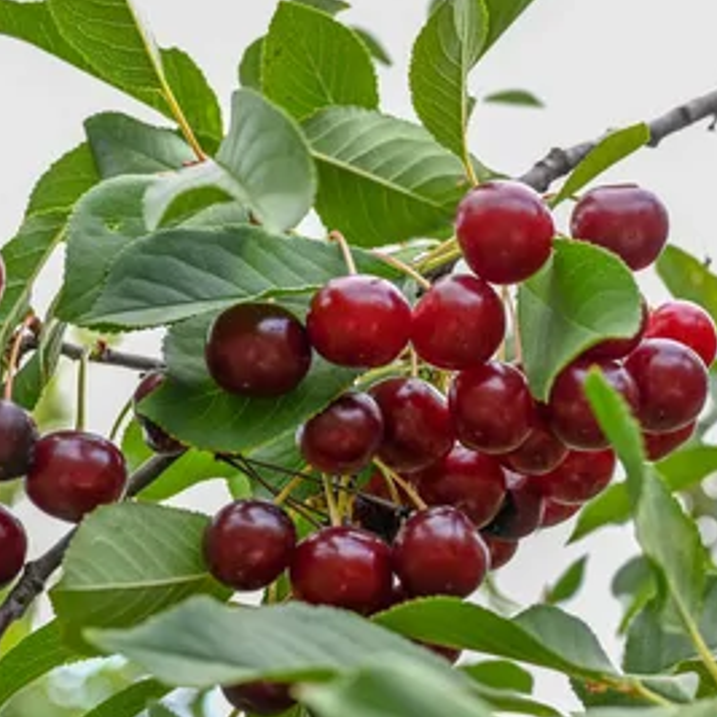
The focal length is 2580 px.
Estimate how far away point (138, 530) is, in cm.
45.7
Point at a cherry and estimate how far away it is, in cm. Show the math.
Position in the image: (259, 350)
Endpoints: (208, 342), (312, 358)
Apparent span = sqrt((312 - 208)^2 + (358 - 342)^2) = 105 px
True span: about 1.9 cm
Distance from the camera = focal length * true span / apparent span = 2580 * 1.9 / 105 = 46.7 cm
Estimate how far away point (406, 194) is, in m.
0.49
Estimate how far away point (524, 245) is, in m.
0.45
